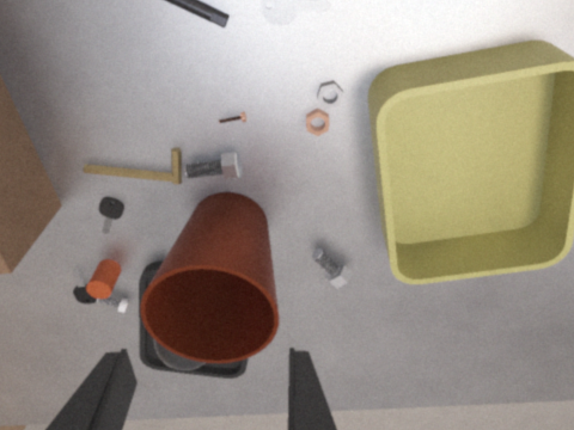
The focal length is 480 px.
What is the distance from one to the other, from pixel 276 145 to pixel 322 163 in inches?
1.47

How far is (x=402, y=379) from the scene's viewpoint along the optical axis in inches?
20.03

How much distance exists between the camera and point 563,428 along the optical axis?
6.034ft

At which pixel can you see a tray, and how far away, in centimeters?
[481, 159], 35.8 centimeters

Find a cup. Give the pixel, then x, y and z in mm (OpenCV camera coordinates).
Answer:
(215, 299), at (-55, 66, 376)

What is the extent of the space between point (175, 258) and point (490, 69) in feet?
0.733

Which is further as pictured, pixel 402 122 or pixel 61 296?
pixel 61 296

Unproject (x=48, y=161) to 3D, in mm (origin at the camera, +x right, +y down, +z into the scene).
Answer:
(-183, -41, 372)

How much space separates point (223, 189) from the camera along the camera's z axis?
38.2cm

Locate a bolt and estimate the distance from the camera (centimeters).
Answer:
(234,118), 34.3 centimeters

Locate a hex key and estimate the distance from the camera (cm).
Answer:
(144, 173), 36.8 cm

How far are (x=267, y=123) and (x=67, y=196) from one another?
0.572 feet

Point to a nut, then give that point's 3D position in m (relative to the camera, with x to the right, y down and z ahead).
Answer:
[333, 100], at (0.032, -0.079, 0.334)

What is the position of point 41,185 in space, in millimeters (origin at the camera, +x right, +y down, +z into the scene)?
(-186, -22, 368)

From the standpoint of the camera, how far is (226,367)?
1.638 ft

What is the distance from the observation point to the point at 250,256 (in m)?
0.313

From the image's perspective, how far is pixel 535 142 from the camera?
0.349 metres

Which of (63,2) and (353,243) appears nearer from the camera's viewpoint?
(63,2)

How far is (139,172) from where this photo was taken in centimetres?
36.9

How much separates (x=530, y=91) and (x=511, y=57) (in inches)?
1.84

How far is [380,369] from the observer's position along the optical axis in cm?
50.1

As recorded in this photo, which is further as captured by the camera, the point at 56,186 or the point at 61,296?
the point at 61,296
